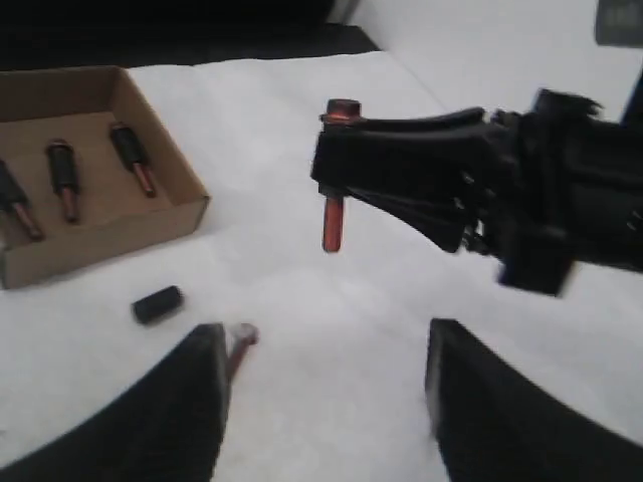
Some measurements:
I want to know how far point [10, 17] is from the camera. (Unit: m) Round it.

Somewhere near 0.47 m.

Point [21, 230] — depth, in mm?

Roughly 358 mm from the viewpoint.

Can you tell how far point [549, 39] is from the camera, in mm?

Point [549, 39] sits about 615 mm away.

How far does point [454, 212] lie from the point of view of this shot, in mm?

About 210 mm.

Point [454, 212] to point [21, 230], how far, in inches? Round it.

That's roughly 12 in.

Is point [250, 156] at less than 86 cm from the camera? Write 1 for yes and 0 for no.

1

